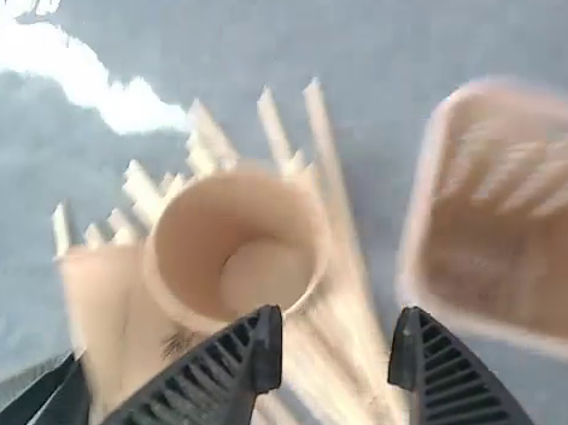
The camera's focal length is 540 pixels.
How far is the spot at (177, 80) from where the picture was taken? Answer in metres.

Its depth is about 0.368 metres.

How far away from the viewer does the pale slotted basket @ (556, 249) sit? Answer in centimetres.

The camera is 27.3 centimetres from the pale slotted basket @ (556, 249).

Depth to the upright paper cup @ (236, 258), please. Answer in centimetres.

It's roughly 32.4 centimetres from the lens.

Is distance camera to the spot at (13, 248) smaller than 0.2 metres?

No

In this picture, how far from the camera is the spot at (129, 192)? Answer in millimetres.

It's roughly 356 millimetres from the lens.

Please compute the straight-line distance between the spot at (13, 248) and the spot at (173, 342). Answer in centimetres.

About 15.6 centimetres apart.

